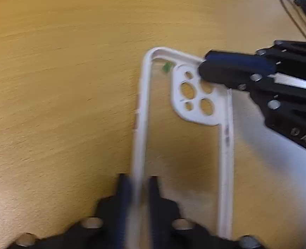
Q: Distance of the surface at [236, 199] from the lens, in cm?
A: Approx. 15.4 centimetres
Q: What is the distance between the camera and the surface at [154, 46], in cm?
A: Approx. 16.8 centimetres
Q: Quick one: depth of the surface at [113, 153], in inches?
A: Approx. 5.1 inches
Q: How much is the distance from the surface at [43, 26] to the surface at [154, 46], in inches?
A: Approx. 3.5 inches
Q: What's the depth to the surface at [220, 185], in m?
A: Approx. 0.150 metres
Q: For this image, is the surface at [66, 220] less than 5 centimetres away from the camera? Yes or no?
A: No
